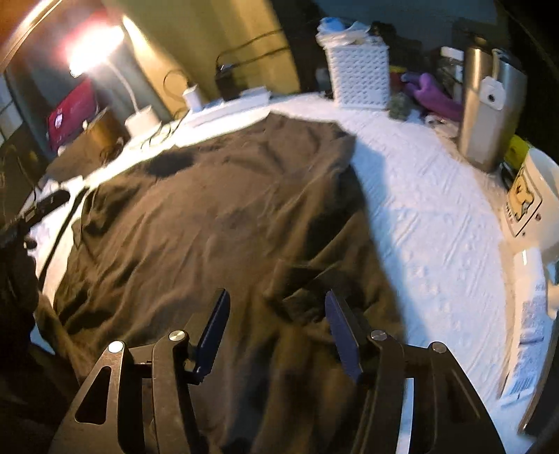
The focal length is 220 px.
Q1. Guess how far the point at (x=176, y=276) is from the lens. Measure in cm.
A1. 18.1

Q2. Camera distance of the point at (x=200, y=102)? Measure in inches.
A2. 15.0

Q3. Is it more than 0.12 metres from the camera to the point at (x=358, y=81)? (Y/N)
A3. Y

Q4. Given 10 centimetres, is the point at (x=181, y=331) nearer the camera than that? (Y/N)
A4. Y

